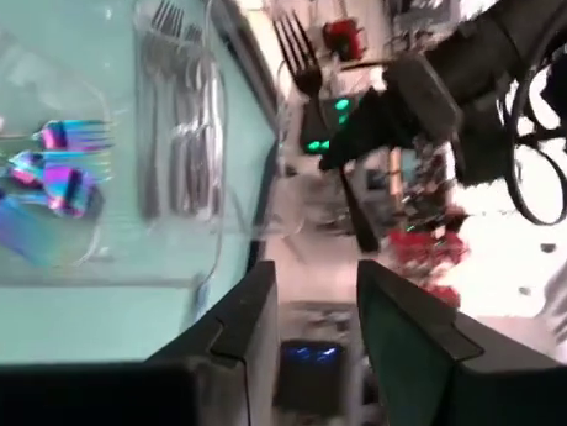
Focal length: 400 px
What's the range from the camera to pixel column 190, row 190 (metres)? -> 0.443 m
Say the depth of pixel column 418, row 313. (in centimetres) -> 7.2 cm
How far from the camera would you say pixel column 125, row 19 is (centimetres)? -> 35.0 cm
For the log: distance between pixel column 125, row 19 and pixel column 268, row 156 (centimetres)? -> 32.7 cm
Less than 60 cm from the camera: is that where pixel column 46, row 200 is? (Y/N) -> Y
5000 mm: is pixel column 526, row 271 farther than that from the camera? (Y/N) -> N
